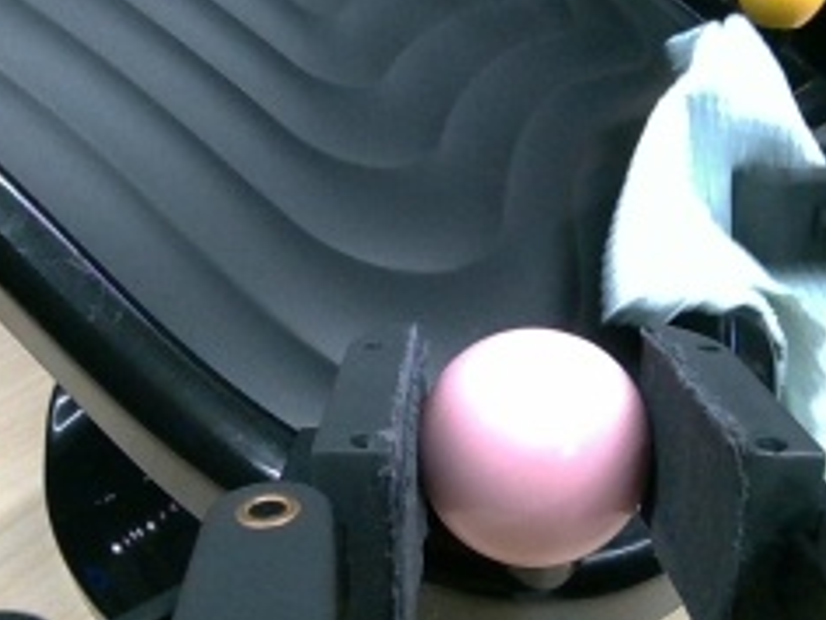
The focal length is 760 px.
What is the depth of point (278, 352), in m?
0.123
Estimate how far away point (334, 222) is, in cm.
16.2
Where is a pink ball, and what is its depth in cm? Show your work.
Position in the image: (533, 443)
Endpoints: (533, 331), (533, 565)
Size in the image = 565 − 331 = 234 px
Physical size ≈ 2.7 cm
Distance from the camera = focal length × physical size / size in the image = 760 × 2.7 / 234 = 8.8 cm
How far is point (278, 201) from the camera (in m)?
0.157
